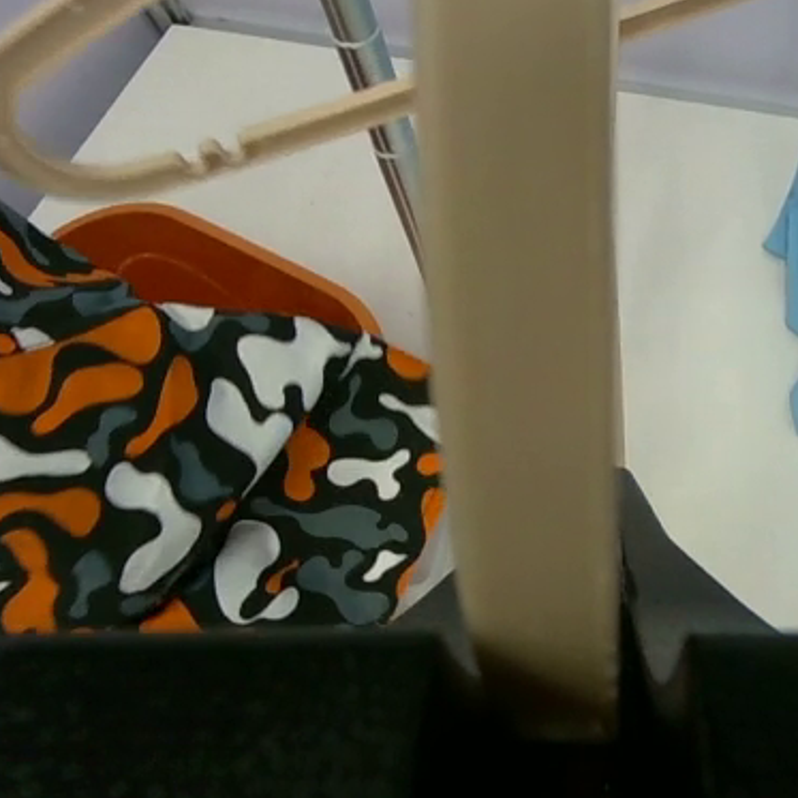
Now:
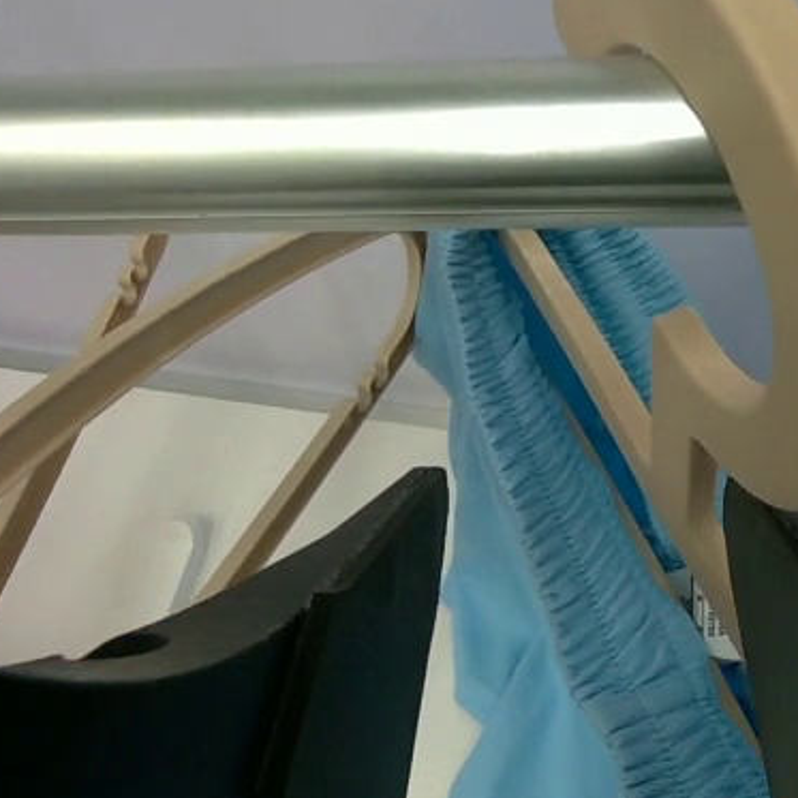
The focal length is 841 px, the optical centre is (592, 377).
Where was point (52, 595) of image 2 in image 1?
[404, 230]
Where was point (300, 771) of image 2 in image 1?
on the gripper
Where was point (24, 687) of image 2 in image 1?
on the gripper
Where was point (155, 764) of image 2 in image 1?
on the gripper
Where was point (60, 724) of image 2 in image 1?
on the gripper
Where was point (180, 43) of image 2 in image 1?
out of view
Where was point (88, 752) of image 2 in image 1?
on the gripper
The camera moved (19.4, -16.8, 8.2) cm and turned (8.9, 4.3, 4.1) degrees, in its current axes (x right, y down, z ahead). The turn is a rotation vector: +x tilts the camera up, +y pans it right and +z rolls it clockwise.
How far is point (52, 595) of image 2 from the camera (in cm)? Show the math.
Match in image 1: (404, 230)
Lens distortion: too large to triangulate
Depth ≈ 63.4 cm
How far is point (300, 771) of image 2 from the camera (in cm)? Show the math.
Match in image 1: it moves with the camera, so can't triangulate
Depth ≈ 7.6 cm
